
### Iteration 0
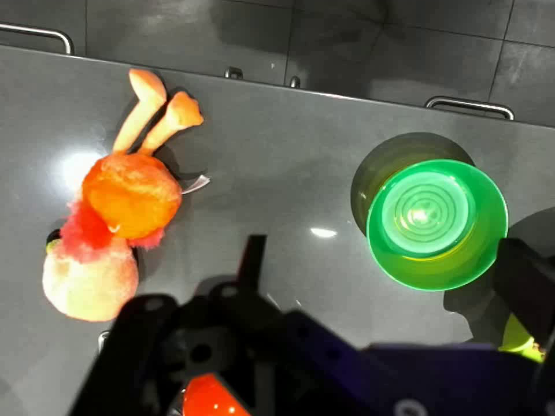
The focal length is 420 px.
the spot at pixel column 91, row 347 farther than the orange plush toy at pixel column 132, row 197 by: 0.13 m.
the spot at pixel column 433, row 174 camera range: 0.39 m.

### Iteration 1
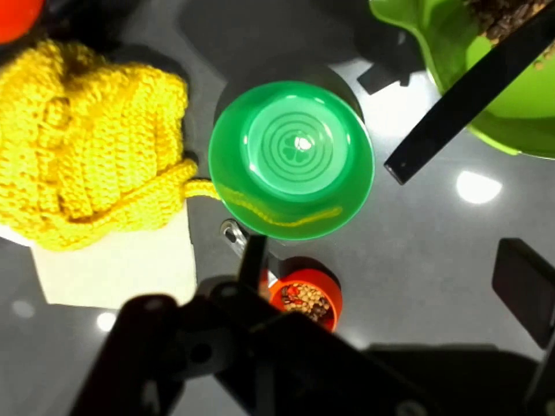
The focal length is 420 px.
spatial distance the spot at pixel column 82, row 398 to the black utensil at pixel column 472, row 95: 0.22 m.
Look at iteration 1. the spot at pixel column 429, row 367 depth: 0.09 m.
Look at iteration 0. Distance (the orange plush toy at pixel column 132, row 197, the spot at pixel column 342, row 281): 0.22 m.
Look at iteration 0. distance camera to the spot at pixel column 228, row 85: 0.40 m.
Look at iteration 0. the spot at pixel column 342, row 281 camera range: 0.44 m.
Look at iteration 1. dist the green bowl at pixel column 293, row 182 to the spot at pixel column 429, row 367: 0.28 m.
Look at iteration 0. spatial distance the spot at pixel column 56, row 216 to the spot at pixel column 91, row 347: 0.16 m.
